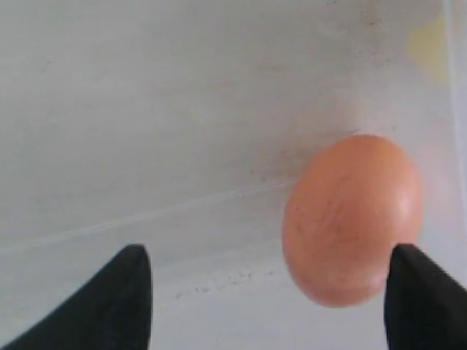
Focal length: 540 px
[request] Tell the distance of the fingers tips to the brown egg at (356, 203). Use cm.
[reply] Around 5 centimetres to the brown egg at (356, 203).
